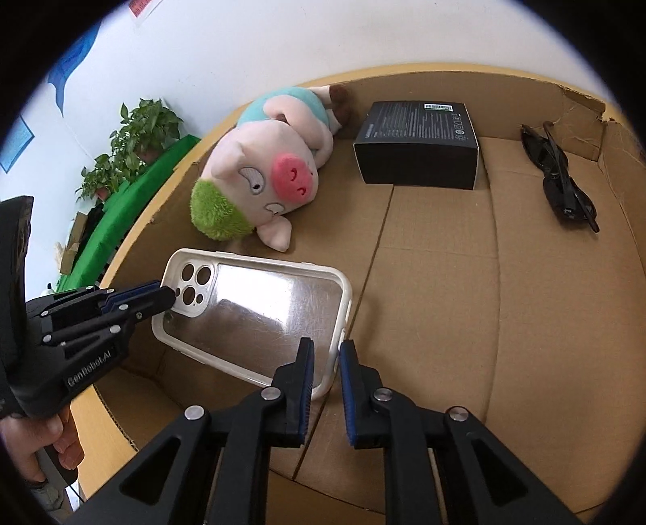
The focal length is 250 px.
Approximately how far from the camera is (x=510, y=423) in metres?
0.09

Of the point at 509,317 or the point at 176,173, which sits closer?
the point at 509,317

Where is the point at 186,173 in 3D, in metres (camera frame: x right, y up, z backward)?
(-0.133, 0.103, -0.196)

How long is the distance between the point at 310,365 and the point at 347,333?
0.05 m

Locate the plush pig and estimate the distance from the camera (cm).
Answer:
(275,161), 16.0 cm

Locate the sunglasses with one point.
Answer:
(561, 181)

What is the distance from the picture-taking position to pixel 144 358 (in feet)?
0.58

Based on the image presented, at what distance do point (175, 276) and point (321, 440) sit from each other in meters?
0.16

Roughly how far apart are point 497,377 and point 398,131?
0.19 m

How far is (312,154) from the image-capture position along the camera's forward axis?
7.81 inches

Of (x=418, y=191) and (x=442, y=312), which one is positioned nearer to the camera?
(x=442, y=312)

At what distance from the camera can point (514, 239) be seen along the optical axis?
0.14 metres

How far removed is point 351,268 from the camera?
0.561 feet

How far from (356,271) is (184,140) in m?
1.17

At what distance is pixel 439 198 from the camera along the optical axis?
0.18m

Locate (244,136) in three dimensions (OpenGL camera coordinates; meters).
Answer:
(-0.061, 0.108, -0.157)

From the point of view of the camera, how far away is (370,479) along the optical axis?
99mm

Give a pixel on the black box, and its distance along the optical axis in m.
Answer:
(420,141), 0.155 m

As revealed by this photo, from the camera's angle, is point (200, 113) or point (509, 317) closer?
point (509, 317)

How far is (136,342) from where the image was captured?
0.17m
